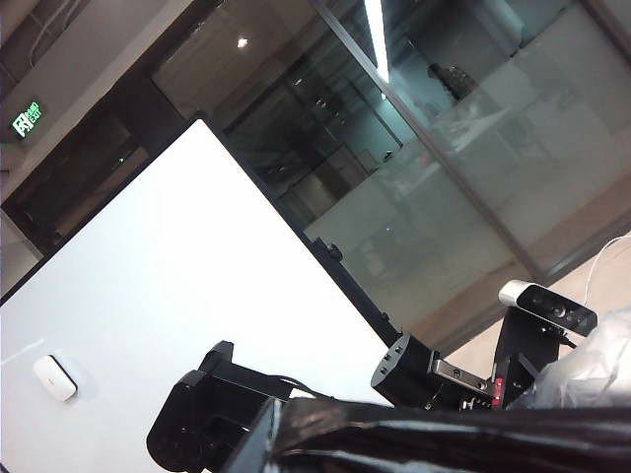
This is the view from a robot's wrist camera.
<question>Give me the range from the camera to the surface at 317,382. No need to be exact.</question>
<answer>1.1 m.</answer>
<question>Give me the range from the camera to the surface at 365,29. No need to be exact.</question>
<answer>2.9 m.</answer>
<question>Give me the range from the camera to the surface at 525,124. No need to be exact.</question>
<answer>2.7 m.</answer>
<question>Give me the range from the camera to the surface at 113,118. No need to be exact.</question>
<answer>2.9 m.</answer>
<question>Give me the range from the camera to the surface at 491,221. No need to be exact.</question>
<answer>2.8 m.</answer>
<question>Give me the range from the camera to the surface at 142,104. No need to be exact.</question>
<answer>2.9 m.</answer>
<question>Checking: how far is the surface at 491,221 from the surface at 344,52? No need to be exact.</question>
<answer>1.4 m.</answer>
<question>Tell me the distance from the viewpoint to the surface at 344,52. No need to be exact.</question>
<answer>2.9 m.</answer>
